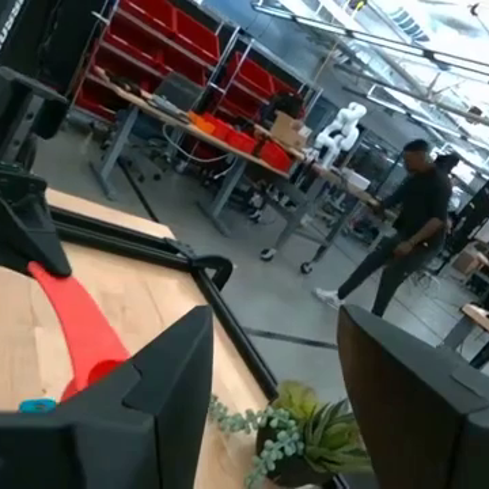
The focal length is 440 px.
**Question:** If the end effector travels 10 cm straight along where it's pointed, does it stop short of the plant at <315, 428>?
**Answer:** Yes

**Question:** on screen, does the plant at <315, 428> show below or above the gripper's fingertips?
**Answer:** Below

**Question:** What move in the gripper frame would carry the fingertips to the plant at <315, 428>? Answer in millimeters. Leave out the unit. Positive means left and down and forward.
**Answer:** [-72, 262, 243]

